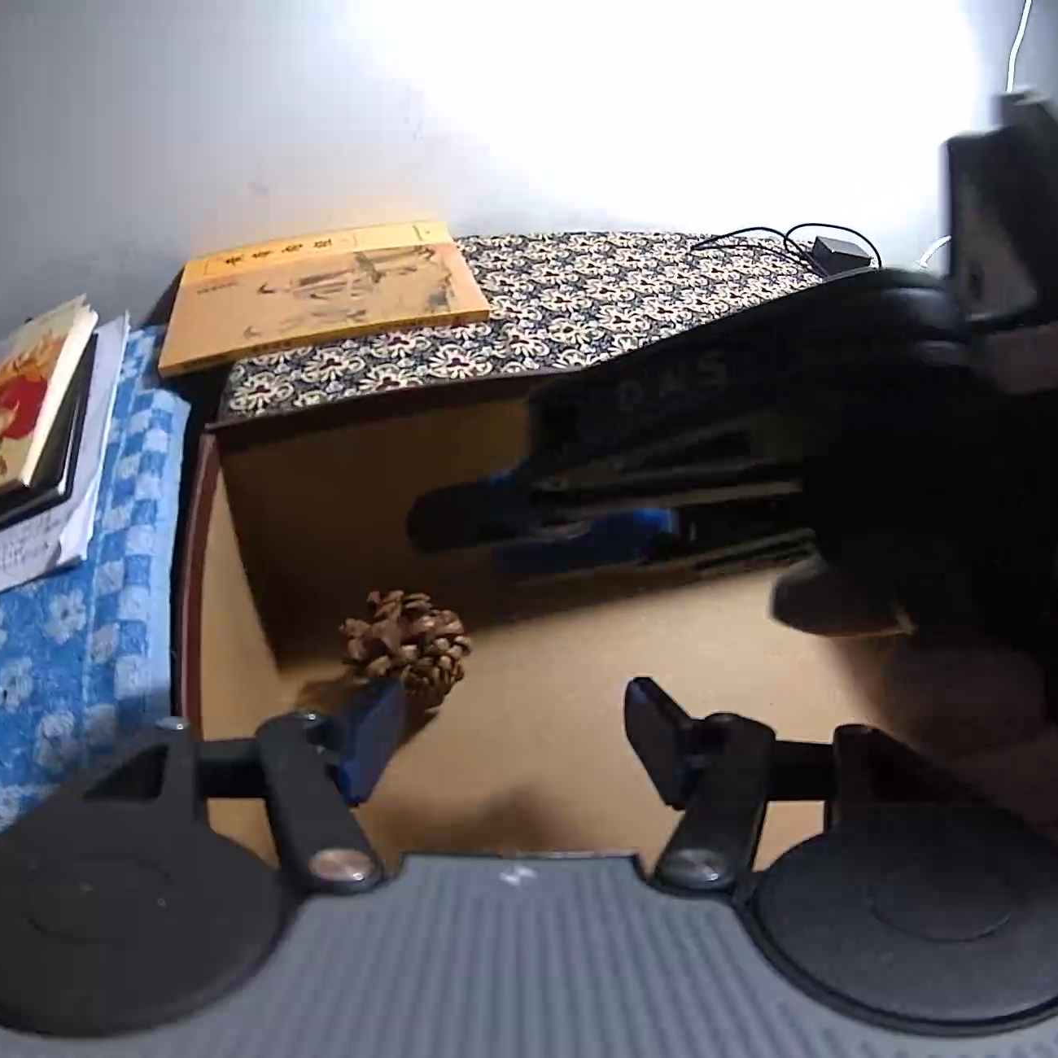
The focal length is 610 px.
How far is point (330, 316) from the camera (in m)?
0.395
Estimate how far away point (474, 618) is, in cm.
26.3
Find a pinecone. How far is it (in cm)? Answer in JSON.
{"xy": [419, 644], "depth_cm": 21.0}
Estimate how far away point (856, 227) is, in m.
0.628
